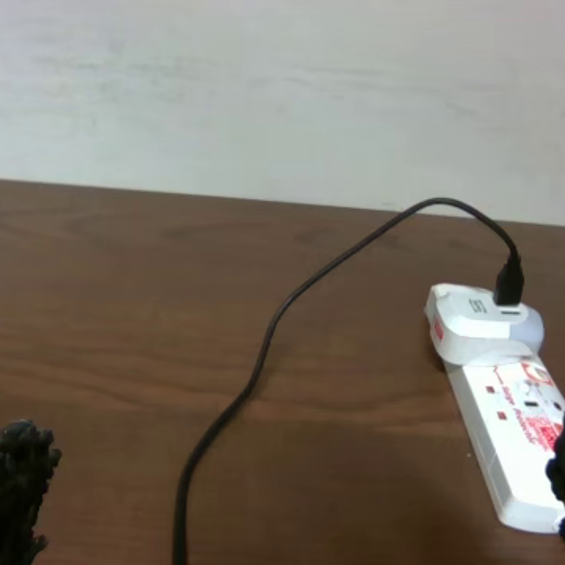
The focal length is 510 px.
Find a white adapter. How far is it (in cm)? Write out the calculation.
Position in the image: (487, 336)
Edges: (473, 288), (553, 530)
Span in pixels = √((553 - 473)² + (530 - 288)²) = 255 px
Actual span ≈ 15.5 cm
Depth = focal length · actual span / span in pixels = 510 · 15.5 / 255 = 31.0 cm
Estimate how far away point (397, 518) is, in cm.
26.6
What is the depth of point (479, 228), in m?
0.59
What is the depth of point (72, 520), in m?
0.25
